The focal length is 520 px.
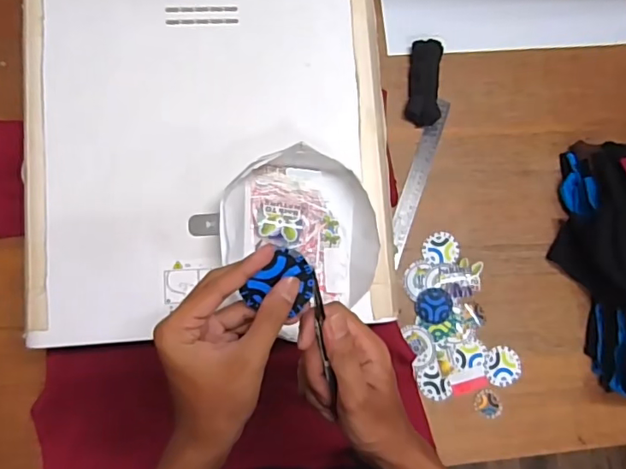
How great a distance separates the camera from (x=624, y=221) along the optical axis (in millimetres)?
681

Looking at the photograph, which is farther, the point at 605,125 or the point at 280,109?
the point at 605,125

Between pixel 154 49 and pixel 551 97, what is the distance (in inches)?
23.75

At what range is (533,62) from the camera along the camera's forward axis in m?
0.815

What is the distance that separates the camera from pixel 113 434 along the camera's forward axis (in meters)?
0.649

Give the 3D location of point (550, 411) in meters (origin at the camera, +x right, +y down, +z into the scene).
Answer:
(0.343, 0.256, 0.732)

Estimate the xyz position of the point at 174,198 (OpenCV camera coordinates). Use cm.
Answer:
(-15.3, -3.8, 58.0)

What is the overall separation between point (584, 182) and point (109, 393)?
707mm

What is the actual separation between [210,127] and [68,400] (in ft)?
1.237

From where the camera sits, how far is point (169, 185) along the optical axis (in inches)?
22.91

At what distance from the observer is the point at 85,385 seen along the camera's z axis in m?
0.633

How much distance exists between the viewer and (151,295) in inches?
22.04

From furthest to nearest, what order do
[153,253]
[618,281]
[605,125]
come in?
1. [605,125]
2. [618,281]
3. [153,253]

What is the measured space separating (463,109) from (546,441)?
508mm

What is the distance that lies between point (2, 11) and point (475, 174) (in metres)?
0.737

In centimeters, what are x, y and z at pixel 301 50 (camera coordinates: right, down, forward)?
(-1.3, -21.7, 62.6)

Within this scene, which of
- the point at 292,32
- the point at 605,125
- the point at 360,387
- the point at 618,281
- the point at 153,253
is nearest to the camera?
the point at 360,387

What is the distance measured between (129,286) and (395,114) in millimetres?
468

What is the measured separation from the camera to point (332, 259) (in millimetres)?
577

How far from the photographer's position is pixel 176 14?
0.620m

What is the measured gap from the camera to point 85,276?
560 millimetres

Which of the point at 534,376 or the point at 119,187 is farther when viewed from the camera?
the point at 534,376

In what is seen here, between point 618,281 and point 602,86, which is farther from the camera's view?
point 602,86
